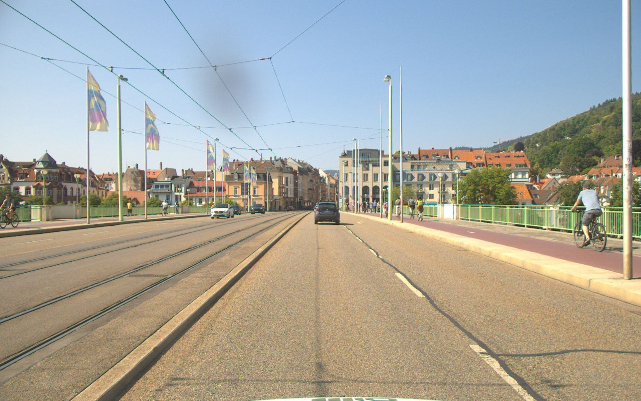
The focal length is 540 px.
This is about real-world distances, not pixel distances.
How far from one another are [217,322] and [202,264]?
5745mm

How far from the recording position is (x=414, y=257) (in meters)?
14.8

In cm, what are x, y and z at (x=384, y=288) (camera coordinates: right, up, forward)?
(102, -151, 942)

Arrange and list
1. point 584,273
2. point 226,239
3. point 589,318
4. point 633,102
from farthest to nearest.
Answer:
point 226,239 > point 584,273 > point 633,102 > point 589,318

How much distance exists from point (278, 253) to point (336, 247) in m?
2.87

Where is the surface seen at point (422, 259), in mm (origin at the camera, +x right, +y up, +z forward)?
(2587, -1581, 14425)

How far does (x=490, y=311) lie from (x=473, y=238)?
12236mm

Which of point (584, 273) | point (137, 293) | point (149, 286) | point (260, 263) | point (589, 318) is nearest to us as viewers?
point (589, 318)

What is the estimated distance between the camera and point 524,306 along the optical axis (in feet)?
26.5

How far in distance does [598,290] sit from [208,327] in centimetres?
699

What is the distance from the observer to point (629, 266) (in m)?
10.9

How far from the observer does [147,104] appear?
4810 cm

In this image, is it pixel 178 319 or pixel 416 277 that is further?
pixel 416 277

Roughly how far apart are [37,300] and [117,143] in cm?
3648

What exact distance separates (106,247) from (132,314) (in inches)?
421

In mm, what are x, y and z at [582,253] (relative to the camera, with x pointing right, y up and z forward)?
(6441, -1343, 13544)

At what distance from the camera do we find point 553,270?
453 inches

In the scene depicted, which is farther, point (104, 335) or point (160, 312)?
point (160, 312)

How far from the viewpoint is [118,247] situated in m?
16.8

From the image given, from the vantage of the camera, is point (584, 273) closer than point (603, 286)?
No

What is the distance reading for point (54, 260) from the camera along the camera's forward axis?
13066 millimetres

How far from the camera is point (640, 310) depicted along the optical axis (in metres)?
7.89

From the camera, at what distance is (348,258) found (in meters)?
14.3
